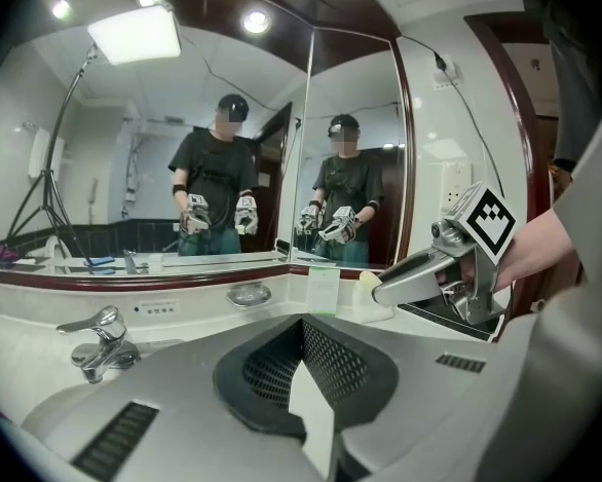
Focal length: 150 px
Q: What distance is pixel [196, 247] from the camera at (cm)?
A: 84.8
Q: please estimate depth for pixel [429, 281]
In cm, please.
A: 13.7
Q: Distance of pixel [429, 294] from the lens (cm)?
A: 13.7
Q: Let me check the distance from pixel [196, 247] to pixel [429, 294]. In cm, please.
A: 105.8
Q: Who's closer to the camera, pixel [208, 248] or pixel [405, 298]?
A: pixel [405, 298]
